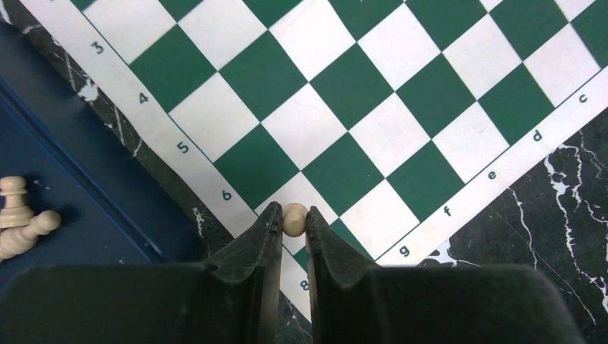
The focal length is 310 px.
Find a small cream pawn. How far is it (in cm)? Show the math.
Location: (294, 211)
Endpoints: (294, 237), (296, 203)
Size in the image = √((296 − 294)² + (237 − 203)²) = 34 px
Physical size ≈ 1.6 cm
Distance from the camera = focal length × physical size / size in the image = 310 × 1.6 / 34 = 14.6 cm
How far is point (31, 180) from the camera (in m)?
0.18
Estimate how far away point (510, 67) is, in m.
0.19
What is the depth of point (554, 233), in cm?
20.1
